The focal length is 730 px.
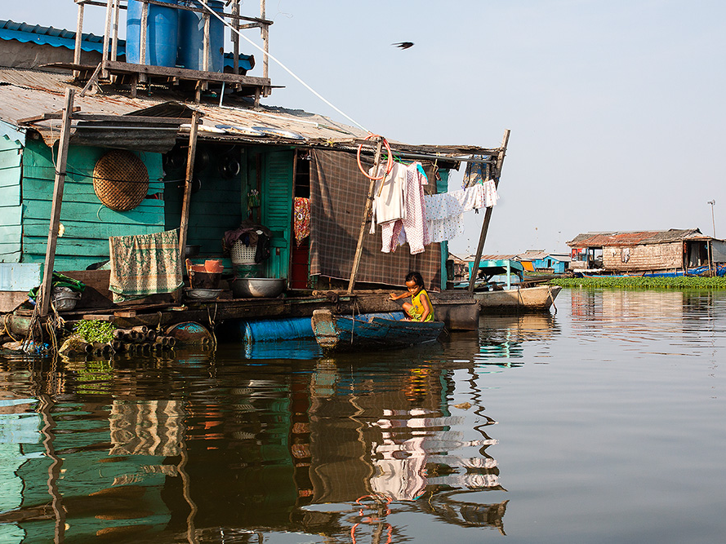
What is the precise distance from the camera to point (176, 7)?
1621cm

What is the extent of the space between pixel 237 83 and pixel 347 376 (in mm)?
9920

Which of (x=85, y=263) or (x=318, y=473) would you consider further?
(x=85, y=263)

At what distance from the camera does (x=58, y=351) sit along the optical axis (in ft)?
33.2

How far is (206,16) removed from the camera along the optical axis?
16.6 m

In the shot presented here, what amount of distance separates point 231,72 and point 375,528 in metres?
16.6

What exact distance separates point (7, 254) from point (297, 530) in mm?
8857

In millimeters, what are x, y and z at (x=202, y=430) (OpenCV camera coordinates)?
(-1314, 1294, 6004)

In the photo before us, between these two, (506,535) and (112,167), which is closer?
(506,535)

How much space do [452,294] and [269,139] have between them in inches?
204

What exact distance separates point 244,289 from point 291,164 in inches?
109

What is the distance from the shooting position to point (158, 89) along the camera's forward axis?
1664 centimetres

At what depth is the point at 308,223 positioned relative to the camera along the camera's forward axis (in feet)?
45.7

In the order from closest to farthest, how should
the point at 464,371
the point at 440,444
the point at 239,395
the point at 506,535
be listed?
1. the point at 506,535
2. the point at 440,444
3. the point at 239,395
4. the point at 464,371

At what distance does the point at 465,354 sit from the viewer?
1196 cm

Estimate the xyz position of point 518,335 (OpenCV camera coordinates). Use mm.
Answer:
(3338, 1371, 15796)

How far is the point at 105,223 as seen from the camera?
1152 cm

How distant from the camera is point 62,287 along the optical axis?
34.1 feet

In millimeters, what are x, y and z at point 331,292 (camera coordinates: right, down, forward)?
(-552, 363, 13048)

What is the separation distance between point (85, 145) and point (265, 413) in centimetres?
638

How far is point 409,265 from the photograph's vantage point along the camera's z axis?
1499cm

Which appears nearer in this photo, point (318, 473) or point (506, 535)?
point (506, 535)

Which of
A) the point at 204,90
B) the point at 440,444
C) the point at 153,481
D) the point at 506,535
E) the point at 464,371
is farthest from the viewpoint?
the point at 204,90
